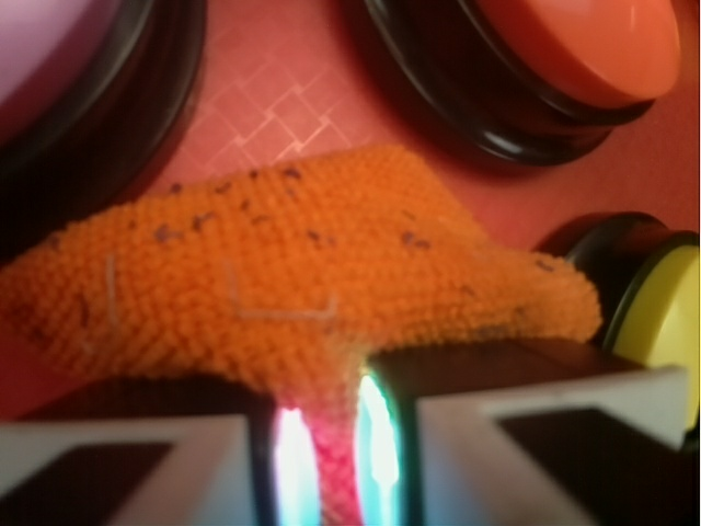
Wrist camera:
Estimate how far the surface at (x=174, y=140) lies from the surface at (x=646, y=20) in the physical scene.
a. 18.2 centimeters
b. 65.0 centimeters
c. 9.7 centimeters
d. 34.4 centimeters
c
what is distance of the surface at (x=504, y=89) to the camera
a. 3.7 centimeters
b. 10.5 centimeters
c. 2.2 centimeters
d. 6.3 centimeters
d
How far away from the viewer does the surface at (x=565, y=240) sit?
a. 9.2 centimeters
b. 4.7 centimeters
a
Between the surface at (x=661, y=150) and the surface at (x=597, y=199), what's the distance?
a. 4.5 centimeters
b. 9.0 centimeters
a
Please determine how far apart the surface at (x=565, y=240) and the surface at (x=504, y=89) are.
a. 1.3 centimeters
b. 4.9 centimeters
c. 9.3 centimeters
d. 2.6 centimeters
b
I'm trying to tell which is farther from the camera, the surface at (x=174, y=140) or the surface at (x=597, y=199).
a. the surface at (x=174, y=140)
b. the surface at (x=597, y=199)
b
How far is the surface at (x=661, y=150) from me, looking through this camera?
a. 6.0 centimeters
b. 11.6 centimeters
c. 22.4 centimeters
b
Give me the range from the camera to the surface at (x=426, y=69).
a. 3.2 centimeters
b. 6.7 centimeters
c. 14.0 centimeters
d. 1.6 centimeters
b
